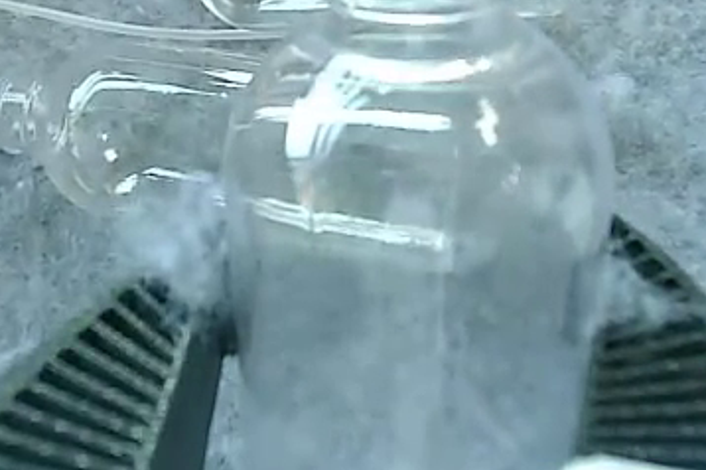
For my lab report, what is the width of the bottle at (129, 121)? Answer: 59 mm
Distance of the bottle at (129, 121) from the lens? Answer: 230 mm
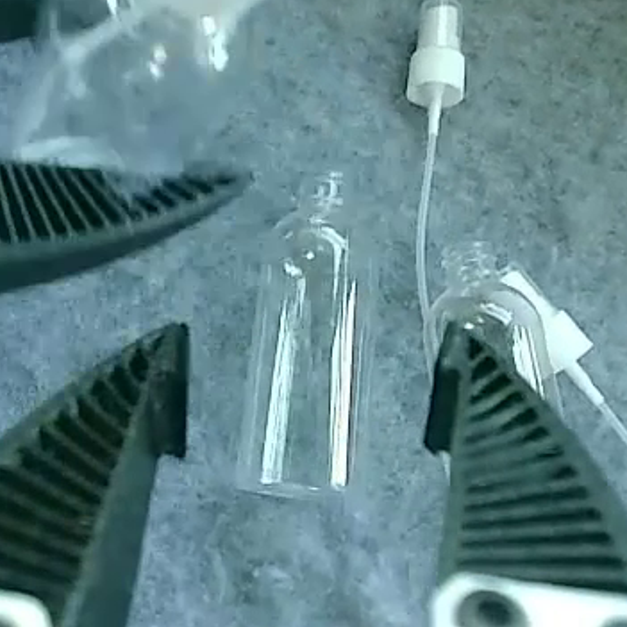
Distance of the bottle at (304, 404) from the lens? Answer: 284 mm
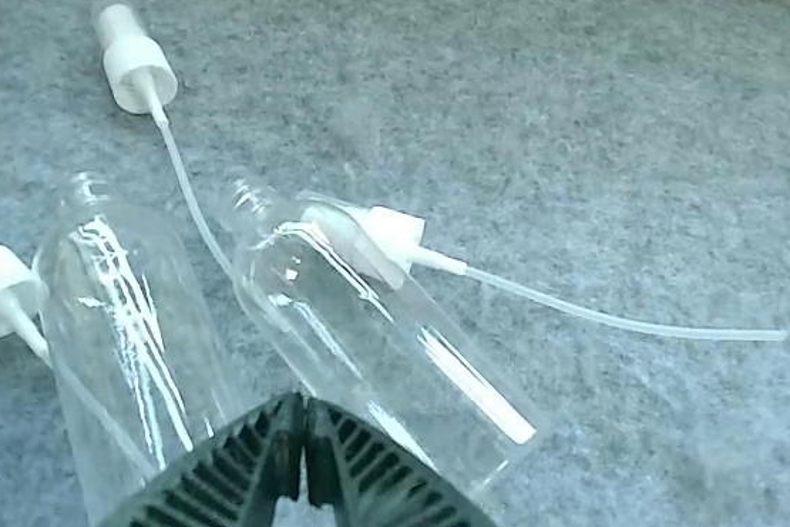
Distance of the bottle at (365, 336) from the lens? Answer: 198 mm
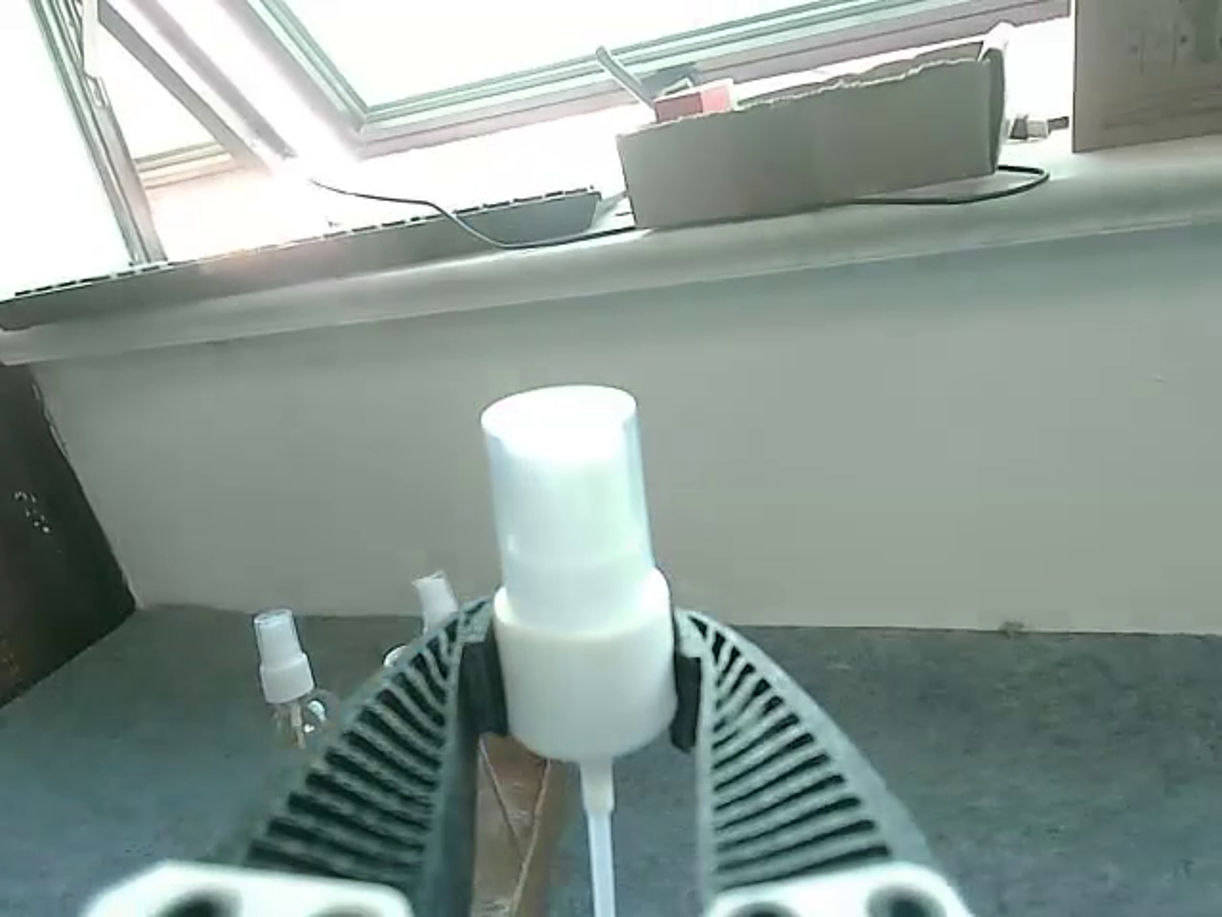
Distance of the bottle at (302, 707) from the lens? Answer: 419 mm
